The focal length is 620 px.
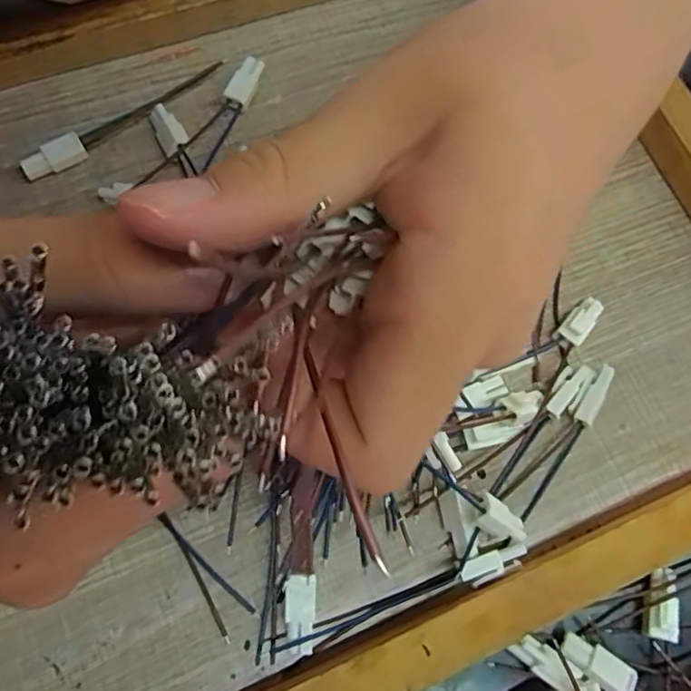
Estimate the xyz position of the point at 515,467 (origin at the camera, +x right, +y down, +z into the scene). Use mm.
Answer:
(66, 47, 240)

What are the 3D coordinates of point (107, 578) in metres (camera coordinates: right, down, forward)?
(-0.083, 0.082, 0.217)

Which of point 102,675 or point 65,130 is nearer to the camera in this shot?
point 102,675

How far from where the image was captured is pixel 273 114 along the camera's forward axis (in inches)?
11.20

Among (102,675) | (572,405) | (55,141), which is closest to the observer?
(102,675)

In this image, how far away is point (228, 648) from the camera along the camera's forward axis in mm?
214

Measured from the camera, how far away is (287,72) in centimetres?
28.8

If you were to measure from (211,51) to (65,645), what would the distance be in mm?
254

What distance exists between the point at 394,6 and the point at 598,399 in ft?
0.700

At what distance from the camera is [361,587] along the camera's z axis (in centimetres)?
22.2

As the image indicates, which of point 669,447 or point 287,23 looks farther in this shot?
point 287,23

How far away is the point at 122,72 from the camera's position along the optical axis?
0.915ft

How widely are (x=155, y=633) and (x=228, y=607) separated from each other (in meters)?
0.026

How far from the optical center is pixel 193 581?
219 mm

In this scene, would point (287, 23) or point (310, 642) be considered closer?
point (310, 642)

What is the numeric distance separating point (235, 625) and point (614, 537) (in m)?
0.136

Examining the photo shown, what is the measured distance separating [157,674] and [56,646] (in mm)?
35

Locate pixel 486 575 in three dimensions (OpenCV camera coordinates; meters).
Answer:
(0.050, 0.081, 0.219)

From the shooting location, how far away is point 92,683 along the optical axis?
20.8 cm

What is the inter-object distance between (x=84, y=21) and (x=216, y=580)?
235mm

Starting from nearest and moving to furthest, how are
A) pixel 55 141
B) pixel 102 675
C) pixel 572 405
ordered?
pixel 102 675
pixel 572 405
pixel 55 141

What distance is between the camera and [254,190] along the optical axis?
0.390 ft

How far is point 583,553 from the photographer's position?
21.5 cm
